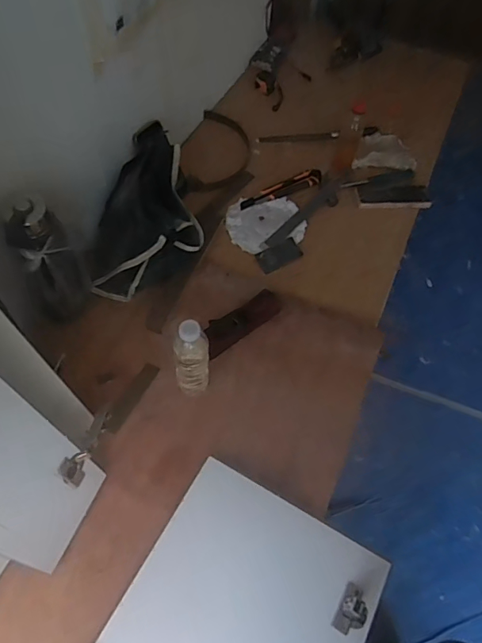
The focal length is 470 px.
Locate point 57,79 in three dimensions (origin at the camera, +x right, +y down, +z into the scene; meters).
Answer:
(-0.293, -0.385, 0.750)

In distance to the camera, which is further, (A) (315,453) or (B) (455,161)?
(B) (455,161)

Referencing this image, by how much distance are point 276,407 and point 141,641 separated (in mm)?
399

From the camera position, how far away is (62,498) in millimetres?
651

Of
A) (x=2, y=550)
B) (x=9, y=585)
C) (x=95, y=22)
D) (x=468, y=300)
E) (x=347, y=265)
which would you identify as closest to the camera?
(x=2, y=550)

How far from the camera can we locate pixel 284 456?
78.8cm

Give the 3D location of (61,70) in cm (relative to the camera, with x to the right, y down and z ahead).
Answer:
(-28.7, -40.1, 75.1)

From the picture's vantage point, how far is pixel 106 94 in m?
0.83

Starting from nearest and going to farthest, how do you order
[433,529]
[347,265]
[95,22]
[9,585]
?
[9,585] → [95,22] → [347,265] → [433,529]

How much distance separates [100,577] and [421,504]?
100.0 centimetres

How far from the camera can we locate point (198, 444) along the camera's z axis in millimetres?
780

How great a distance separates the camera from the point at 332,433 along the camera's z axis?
813mm

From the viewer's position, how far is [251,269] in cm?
100.5

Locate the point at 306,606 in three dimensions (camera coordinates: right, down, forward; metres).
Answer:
(0.095, 0.411, 0.681)

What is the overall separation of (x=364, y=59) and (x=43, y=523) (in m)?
1.50

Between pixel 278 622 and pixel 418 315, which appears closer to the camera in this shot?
pixel 278 622

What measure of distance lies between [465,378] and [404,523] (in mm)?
560

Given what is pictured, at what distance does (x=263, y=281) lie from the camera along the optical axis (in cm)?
98.5

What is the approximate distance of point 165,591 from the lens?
0.68 m

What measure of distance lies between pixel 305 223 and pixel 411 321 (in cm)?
80.5

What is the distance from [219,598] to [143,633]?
0.368 feet

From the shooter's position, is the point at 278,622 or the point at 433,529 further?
the point at 433,529

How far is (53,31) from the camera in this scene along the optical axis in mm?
709
